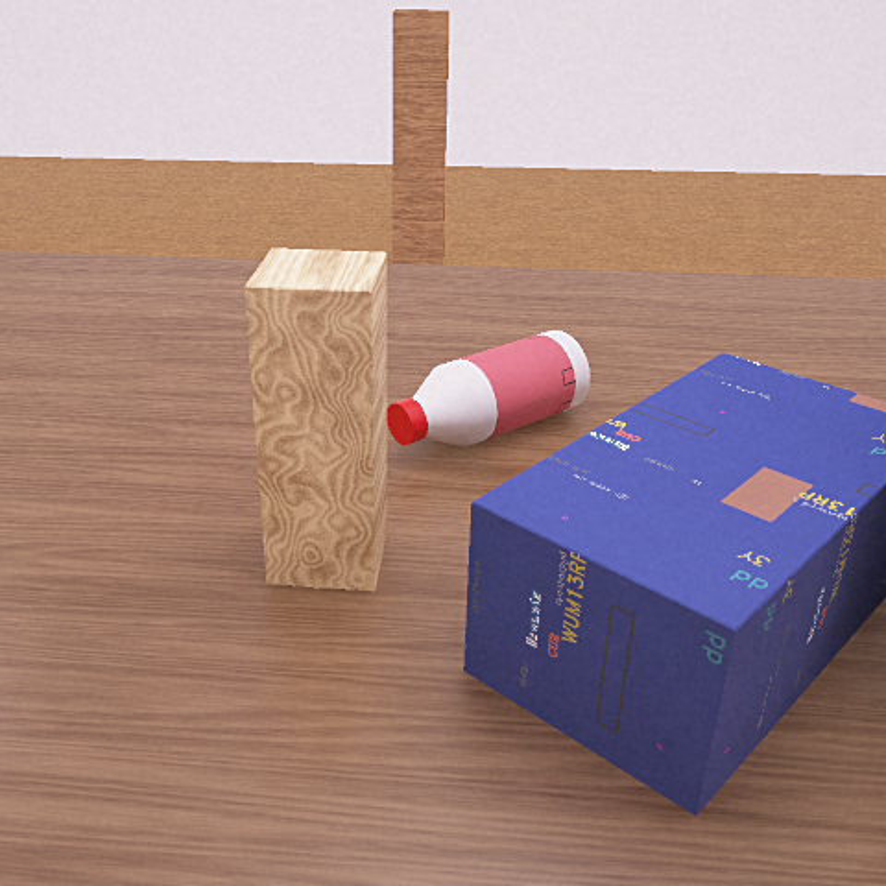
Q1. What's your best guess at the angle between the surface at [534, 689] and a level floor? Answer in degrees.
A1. 90

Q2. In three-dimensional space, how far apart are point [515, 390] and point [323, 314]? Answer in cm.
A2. 24.0

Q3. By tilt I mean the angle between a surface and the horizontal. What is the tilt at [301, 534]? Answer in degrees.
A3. 90

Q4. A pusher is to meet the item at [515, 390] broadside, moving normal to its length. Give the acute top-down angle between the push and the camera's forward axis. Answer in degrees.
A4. 39

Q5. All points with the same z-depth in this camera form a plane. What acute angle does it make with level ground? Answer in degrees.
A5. 61

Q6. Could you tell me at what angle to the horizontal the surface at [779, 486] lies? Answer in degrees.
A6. 0

